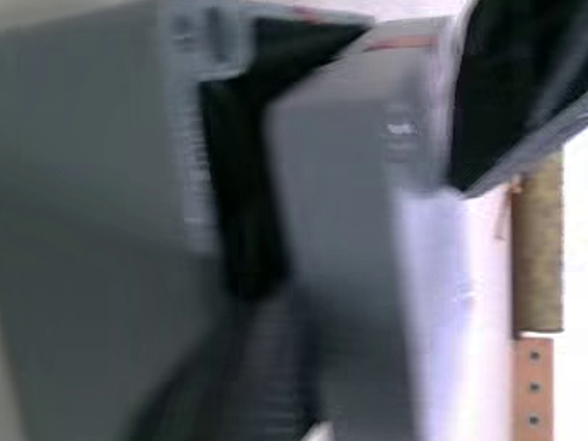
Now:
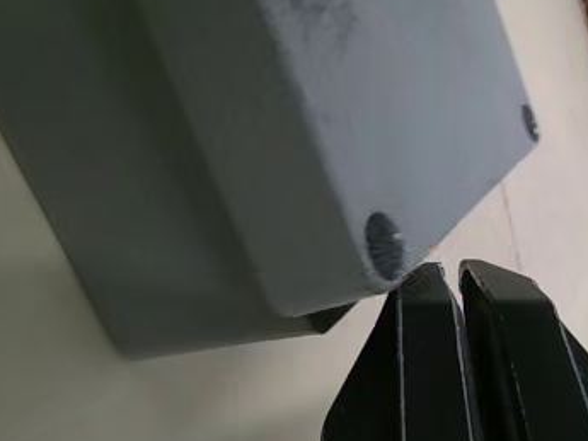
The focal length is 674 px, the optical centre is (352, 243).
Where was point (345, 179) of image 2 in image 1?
moved
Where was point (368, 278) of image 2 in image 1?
moved
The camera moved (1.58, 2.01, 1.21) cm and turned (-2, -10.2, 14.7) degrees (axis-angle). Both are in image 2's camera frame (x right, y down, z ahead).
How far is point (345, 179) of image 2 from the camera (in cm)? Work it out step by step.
Same point in image 1: it moved, so can't triangulate
Depth by eye ~ 7.4 cm
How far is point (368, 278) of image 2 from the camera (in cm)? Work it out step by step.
Same point in image 1: it moved, so can't triangulate
Depth by eye ~ 7.4 cm
